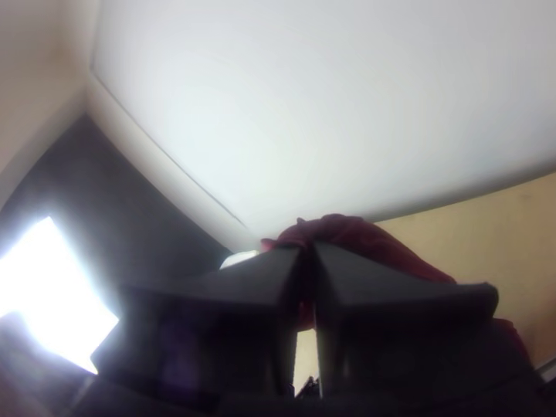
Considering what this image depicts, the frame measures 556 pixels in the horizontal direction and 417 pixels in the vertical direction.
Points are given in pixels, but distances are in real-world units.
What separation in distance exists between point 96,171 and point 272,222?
127.4cm

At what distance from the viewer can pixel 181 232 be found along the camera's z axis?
1.81 metres

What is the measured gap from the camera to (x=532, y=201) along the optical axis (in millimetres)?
337

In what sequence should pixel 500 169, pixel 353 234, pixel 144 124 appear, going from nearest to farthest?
pixel 353 234 → pixel 500 169 → pixel 144 124

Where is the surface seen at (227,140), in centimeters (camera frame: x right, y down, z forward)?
(-18.7, -24.1, 93.3)

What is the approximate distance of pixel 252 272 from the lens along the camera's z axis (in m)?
0.06

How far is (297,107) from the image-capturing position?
671 mm

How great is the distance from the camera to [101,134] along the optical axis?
4.989 ft

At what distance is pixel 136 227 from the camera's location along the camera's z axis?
1.63 metres

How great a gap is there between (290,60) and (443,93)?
1.197 ft

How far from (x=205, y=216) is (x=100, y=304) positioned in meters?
0.87

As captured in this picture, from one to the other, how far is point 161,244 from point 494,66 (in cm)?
193.0

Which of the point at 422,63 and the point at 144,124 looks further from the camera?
the point at 144,124

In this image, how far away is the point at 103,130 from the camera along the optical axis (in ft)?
5.00

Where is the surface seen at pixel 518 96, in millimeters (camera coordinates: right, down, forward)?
(494, -217, 340)

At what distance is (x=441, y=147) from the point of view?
0.54 meters

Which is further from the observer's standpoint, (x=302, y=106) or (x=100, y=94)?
(x=100, y=94)

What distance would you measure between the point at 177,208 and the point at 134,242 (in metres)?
0.40

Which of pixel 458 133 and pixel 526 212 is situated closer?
pixel 526 212

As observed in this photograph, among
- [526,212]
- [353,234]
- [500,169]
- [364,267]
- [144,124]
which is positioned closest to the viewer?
[364,267]

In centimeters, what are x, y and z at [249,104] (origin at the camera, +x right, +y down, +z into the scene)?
(-9.1, -30.5, 74.3)

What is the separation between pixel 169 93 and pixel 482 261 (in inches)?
42.58

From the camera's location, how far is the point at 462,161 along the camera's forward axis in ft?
1.76
